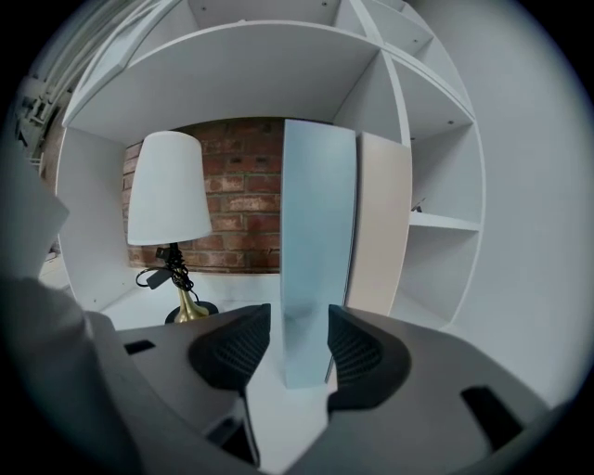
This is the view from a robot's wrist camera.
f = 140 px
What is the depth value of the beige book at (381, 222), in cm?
I'd say 11.3 centimetres.
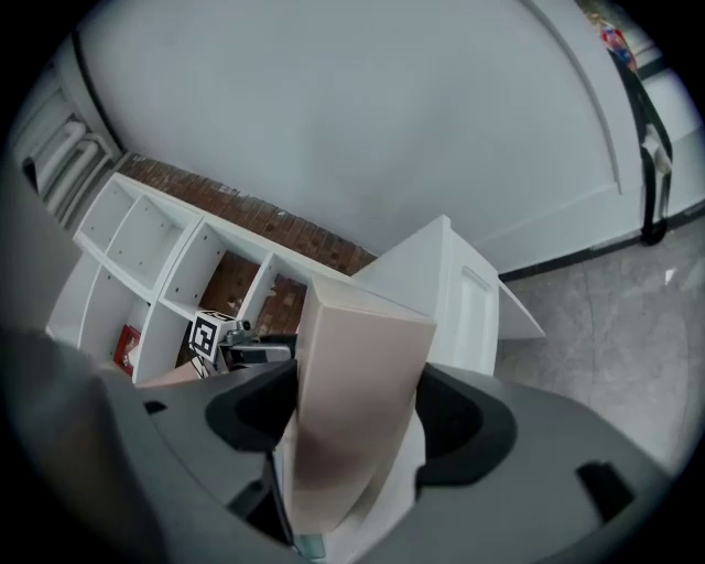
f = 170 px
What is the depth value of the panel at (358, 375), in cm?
I'd say 6.7 centimetres.
